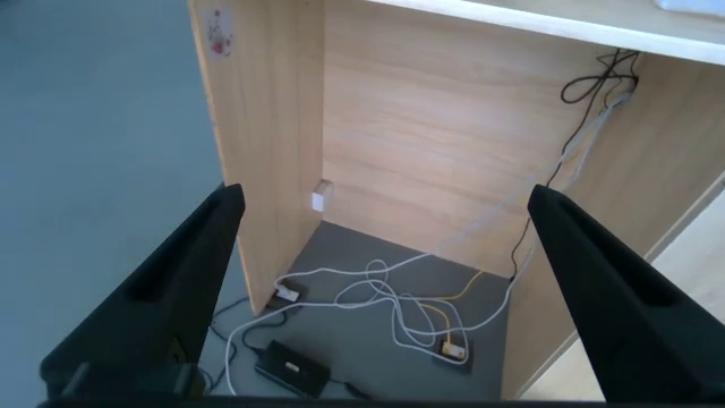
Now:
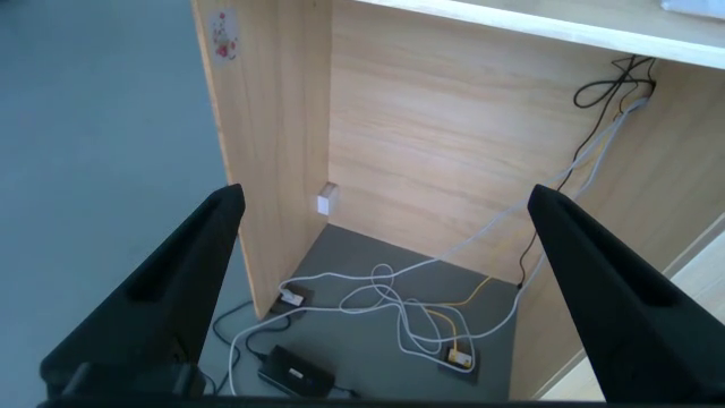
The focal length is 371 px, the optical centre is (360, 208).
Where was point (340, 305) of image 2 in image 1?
[335, 300]
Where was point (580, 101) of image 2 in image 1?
[567, 96]
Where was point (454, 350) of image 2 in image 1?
[448, 343]
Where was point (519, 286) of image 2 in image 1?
[511, 279]
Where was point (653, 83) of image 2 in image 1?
[635, 78]
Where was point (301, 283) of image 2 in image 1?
[297, 279]
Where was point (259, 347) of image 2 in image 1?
[256, 342]
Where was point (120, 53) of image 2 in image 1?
[113, 54]
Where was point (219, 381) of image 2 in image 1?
[216, 376]
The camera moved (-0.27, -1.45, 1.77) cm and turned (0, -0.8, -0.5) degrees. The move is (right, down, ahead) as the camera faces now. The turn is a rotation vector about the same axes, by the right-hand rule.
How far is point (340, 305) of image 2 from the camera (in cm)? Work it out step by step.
In image 1: (335, 300)
Lens distortion: small
Corrected for the turn = (335, 300) rotated by (0, 0.8, 0.5) degrees = (339, 300)
Parallax in y = 300 − 305 = -5 px, too small to triangulate
Depth ≈ 125.0 cm
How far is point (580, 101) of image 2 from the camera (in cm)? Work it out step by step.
In image 1: (567, 96)
Lens distortion: small
Corrected for the turn = (567, 96) rotated by (0, 0.8, 0.5) degrees = (575, 97)
Parallax in x = 575 − 580 = -5 px, too small to triangulate
Depth ≈ 90.9 cm
